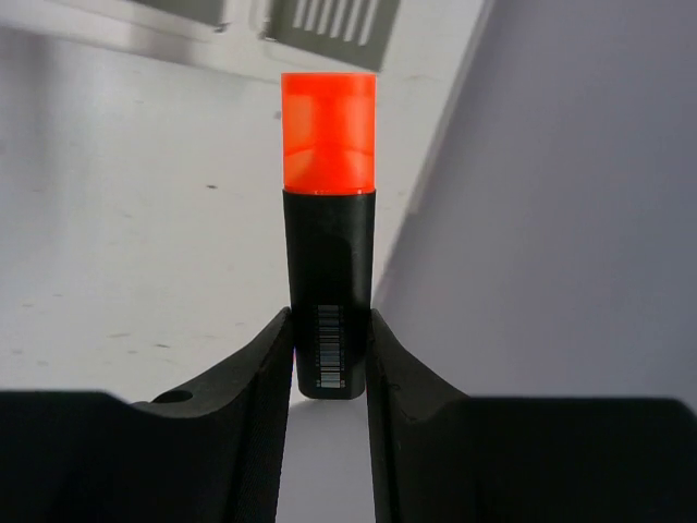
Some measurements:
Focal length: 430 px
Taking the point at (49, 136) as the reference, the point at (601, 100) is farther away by 0.14 m.
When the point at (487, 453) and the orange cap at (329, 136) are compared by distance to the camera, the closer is the point at (487, 453).
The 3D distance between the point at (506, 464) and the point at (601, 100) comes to 0.46 m.
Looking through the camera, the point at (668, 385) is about 0.38 m away.
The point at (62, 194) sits 0.28 m from the camera.
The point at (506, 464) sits 0.03 m from the camera.
